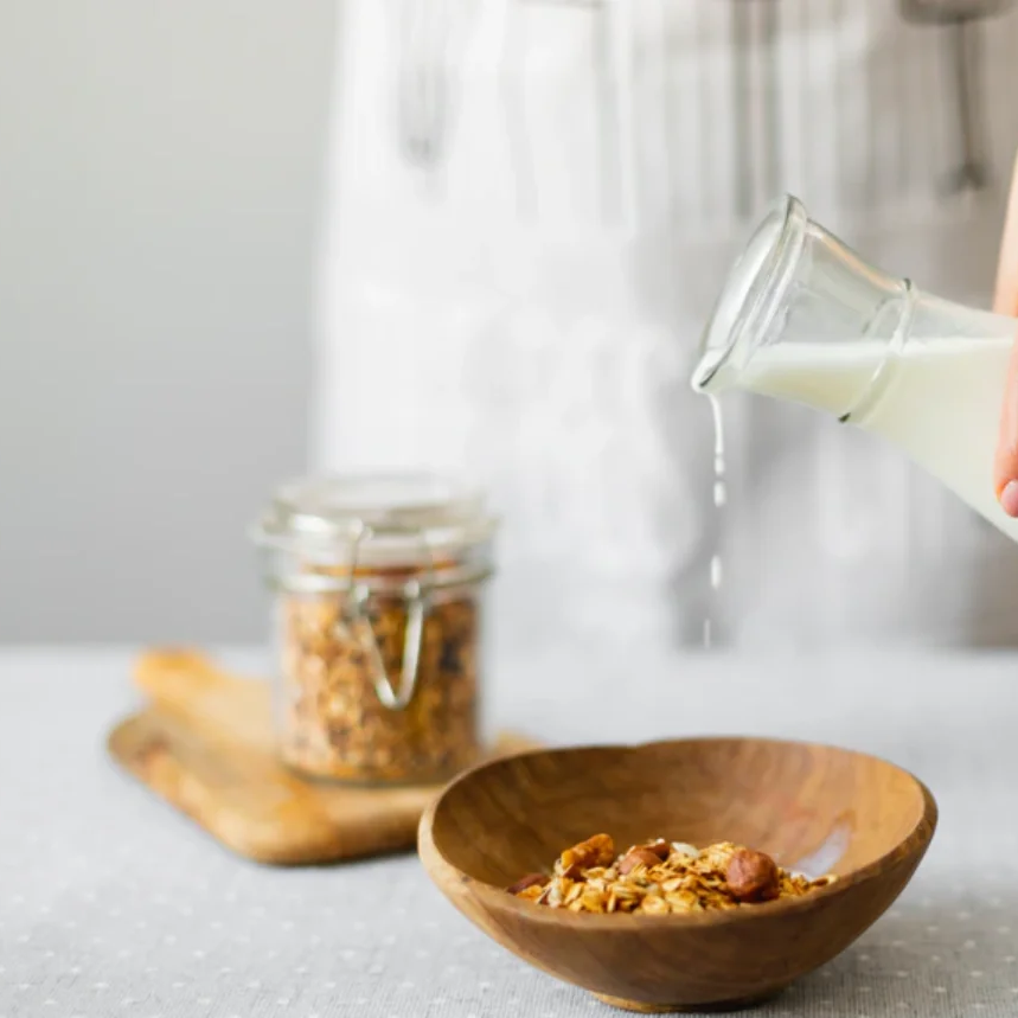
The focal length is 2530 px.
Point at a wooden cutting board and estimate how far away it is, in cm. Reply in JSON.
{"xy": [247, 775], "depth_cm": 90.9}
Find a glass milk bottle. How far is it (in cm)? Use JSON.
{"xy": [960, 401], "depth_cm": 76.7}
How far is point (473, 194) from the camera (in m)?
1.11
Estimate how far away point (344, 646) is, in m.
0.90
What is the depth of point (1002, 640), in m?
1.15
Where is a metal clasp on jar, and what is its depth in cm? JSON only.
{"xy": [414, 606], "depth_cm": 90.2}
